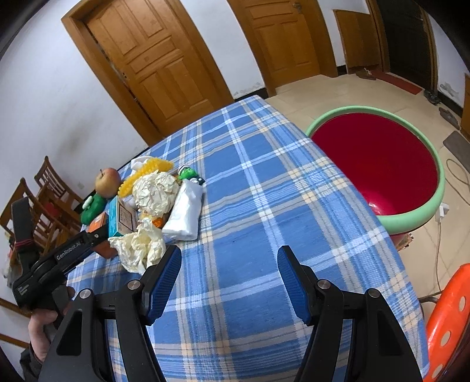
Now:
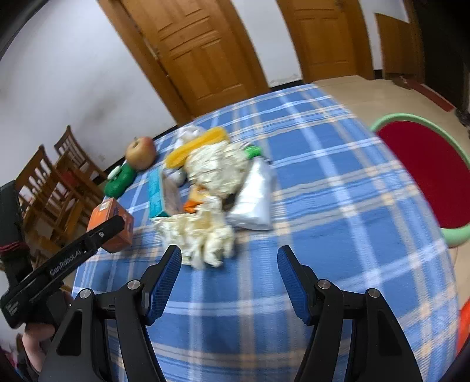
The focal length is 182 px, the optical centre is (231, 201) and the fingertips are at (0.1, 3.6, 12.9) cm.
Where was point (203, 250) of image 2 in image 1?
[146, 260]
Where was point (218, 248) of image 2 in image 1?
[155, 257]
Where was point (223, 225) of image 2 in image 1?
[157, 239]
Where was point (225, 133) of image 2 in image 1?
[163, 161]
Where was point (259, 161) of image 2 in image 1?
[186, 182]
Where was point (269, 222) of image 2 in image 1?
[195, 233]
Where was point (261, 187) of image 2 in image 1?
[187, 205]
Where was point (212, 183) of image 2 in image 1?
[148, 206]
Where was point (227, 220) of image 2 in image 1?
[162, 234]
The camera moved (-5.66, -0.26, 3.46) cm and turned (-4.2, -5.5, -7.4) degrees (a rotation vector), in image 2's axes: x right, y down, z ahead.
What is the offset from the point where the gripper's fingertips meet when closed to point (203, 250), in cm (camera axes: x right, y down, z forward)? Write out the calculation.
Same point in image 1: (146, 260)
Lens distortion: too large to triangulate
Depth by eye ~ 14.7 cm
Right of the camera = (x - centre x) * depth / focal length = (203 - 231) * 14.7 / 182 = -2.3 cm
Down from the camera = (y - centre y) * depth / focal length = (250 - 201) * 14.7 / 182 = 4.0 cm
From the fingertips = (right, down, depth) - fingertips = (-2.3, 4.0, 14.7) - (0.1, 3.6, 12.9) = (-2.4, 0.4, 1.8) cm
Between the fingers? no
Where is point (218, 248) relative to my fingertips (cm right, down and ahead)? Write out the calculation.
Same point in image 1: (155, 257)
Lens distortion: too large to triangulate
Depth by eye ~ 14.4 cm
Right of the camera = (x - centre x) * depth / focal length = (218 - 231) * 14.4 / 182 = -1.0 cm
Down from the camera = (y - centre y) * depth / focal length = (248 - 201) * 14.4 / 182 = 3.7 cm
From the fingertips = (right, down, depth) - fingertips = (-1.0, 3.7, 14.4) - (0.1, 3.6, 12.9) = (-1.1, 0.1, 1.5) cm
Between the fingers? maybe
